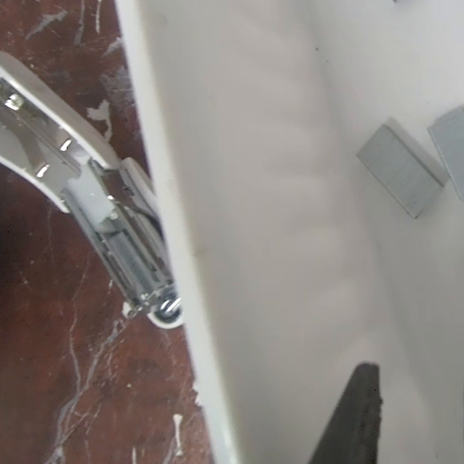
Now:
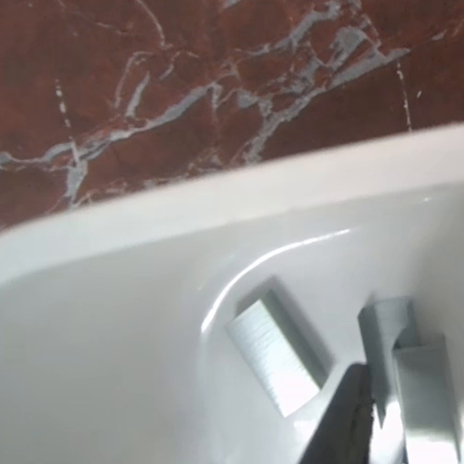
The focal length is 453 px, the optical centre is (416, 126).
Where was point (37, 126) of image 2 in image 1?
out of view
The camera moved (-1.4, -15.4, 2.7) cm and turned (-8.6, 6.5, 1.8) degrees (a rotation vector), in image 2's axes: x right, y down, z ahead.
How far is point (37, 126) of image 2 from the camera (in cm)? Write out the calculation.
In image 1: out of view, so can't triangulate
Estimated depth ~ 12.7 cm
